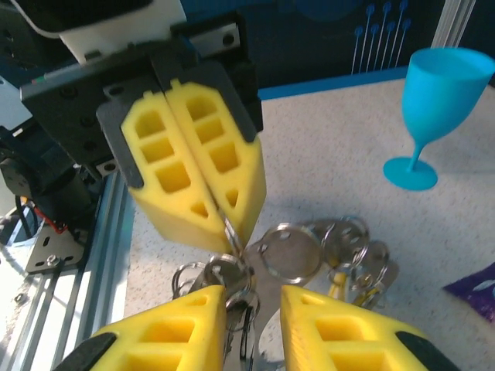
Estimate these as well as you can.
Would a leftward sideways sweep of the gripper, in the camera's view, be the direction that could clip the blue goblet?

No.

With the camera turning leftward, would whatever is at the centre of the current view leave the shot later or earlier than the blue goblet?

Later.

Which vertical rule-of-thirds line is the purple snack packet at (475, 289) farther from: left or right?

Left.

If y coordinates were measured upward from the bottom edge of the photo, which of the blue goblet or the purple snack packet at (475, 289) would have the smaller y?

The purple snack packet.

